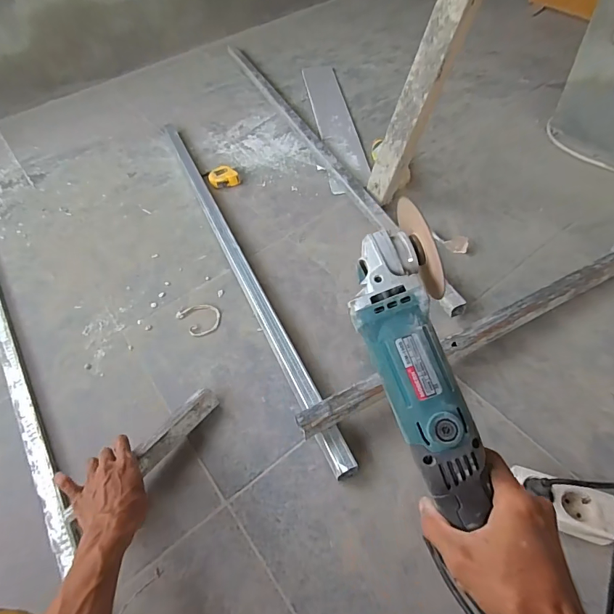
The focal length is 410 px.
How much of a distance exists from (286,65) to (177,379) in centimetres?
131.7

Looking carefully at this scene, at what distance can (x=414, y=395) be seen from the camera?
0.33 meters

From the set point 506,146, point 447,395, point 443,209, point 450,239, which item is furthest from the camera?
point 506,146

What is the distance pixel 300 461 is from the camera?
61.1cm

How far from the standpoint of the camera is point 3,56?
1.33 metres

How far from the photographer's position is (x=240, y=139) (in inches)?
48.15

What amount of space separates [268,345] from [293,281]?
163mm

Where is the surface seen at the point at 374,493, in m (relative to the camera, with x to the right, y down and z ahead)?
(0.095, 0.262, 0.572)

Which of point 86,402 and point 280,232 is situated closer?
point 86,402

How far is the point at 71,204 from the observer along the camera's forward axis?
1.08m

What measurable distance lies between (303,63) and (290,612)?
5.403 ft

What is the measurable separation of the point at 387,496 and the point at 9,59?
1.73 meters

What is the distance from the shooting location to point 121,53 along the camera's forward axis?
152.2cm

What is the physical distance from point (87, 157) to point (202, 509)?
3.650ft

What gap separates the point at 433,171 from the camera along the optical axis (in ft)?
3.41

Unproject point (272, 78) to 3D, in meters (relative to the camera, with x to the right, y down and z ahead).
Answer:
(-0.123, -0.816, 1.452)

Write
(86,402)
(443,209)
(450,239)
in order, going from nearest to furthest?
(86,402) < (450,239) < (443,209)

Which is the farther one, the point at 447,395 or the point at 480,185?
the point at 480,185

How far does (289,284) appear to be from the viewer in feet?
2.73

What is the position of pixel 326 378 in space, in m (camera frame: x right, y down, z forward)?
(0.033, 0.122, 0.695)

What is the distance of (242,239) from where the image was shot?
956 mm

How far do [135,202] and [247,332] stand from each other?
55.1 centimetres
